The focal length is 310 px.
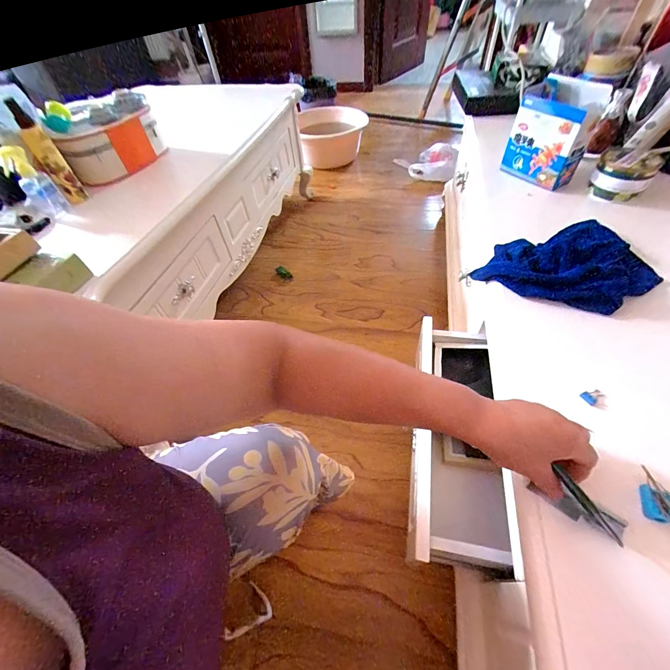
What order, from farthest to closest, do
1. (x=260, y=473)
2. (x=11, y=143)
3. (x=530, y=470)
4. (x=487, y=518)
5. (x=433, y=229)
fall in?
1. (x=433, y=229)
2. (x=11, y=143)
3. (x=487, y=518)
4. (x=260, y=473)
5. (x=530, y=470)

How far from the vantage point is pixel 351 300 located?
1.114 m

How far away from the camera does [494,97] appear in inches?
36.33

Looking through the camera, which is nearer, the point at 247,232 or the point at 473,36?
the point at 247,232

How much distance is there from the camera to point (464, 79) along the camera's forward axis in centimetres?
106.3

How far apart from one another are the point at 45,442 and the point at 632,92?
111.0 cm

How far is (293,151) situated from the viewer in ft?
3.938

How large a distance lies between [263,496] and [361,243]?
116.8 cm

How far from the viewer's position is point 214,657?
0.278 meters

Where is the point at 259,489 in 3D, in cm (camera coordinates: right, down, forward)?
(-8.2, 16.6, 33.8)

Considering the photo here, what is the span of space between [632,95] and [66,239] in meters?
1.291

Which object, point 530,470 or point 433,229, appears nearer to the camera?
point 530,470

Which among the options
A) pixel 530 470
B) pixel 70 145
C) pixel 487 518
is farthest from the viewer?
pixel 70 145

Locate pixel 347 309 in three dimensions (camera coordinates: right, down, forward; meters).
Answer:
(0.045, -0.087, 1.091)

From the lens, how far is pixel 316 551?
0.675 m

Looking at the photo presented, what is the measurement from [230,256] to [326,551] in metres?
0.842

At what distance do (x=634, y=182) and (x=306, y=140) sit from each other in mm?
1619

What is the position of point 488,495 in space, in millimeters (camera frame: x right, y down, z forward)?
(277, 291, 565)

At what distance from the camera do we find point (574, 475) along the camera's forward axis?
29.9 cm

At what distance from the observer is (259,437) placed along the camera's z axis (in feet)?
1.224

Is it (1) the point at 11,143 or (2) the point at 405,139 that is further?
(2) the point at 405,139

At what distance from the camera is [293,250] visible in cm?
136.9

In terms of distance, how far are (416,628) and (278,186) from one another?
129.0cm
